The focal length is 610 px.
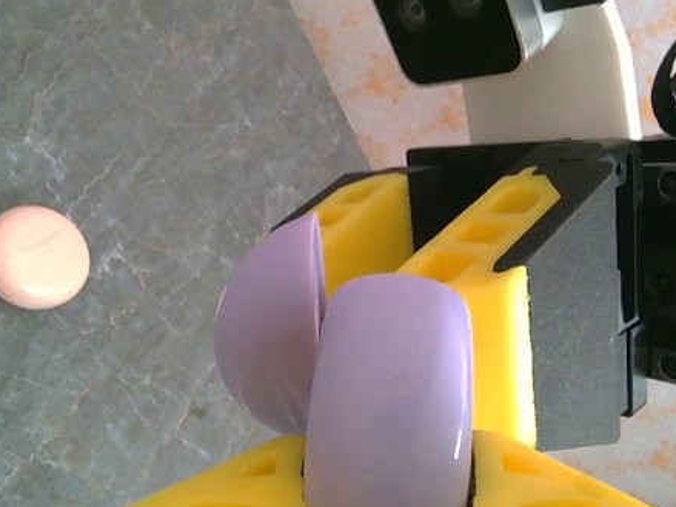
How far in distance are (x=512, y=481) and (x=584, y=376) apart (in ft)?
0.17

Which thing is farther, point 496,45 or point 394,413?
point 496,45

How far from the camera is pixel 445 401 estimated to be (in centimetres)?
6.7

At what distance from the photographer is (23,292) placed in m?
0.28

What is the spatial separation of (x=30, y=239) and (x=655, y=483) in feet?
2.55

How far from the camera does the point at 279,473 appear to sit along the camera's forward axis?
0.08 metres

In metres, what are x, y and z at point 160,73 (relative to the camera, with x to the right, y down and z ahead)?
(-0.121, -0.124, 0.422)

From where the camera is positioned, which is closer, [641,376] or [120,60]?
[641,376]

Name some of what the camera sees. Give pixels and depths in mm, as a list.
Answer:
- shut pink round case (34, 256): 286 mm

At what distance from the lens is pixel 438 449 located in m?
0.07

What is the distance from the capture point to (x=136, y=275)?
0.35 m

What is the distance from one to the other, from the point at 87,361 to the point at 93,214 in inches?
3.20

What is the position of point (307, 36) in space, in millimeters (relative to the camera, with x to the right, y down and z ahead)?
(-34, -244, 679)

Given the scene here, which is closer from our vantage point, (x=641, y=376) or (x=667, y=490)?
(x=641, y=376)

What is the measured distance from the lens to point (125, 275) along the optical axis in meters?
0.35

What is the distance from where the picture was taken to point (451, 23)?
5.88 inches

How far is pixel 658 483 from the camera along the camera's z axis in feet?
2.45

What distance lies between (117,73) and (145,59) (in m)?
0.03
